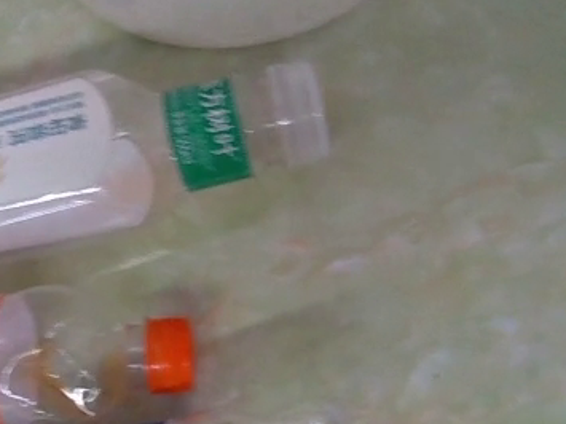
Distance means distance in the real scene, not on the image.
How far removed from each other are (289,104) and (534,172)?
108 mm

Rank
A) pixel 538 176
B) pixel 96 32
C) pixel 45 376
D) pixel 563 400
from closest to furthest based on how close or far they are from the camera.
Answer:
pixel 45 376 < pixel 563 400 < pixel 538 176 < pixel 96 32

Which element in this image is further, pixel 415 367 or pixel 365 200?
pixel 365 200

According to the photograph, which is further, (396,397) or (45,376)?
(396,397)

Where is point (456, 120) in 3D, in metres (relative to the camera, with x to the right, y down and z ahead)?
(0.074, -0.038, 0.278)

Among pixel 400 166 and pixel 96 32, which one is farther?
pixel 96 32

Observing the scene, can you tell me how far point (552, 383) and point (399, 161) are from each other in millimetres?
108

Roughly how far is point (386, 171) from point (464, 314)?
0.069 metres

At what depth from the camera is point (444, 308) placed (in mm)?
255

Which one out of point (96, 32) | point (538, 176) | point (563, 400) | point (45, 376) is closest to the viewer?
point (45, 376)

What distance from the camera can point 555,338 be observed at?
0.812 ft

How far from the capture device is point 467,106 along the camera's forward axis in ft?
0.918

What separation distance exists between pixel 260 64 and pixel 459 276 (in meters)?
0.130

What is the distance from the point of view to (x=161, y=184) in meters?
0.247

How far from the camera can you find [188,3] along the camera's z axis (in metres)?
0.258

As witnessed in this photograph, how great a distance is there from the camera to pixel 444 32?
0.954ft

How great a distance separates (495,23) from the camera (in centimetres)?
29.0

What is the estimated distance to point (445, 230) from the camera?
0.264m

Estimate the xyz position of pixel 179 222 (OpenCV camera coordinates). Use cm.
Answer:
(-4.7, 0.5, 27.7)

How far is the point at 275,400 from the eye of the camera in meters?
0.250

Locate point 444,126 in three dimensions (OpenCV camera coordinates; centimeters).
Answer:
(6.8, -3.6, 27.8)

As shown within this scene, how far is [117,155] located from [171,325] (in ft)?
0.225

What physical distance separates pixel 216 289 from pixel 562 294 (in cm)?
14.0
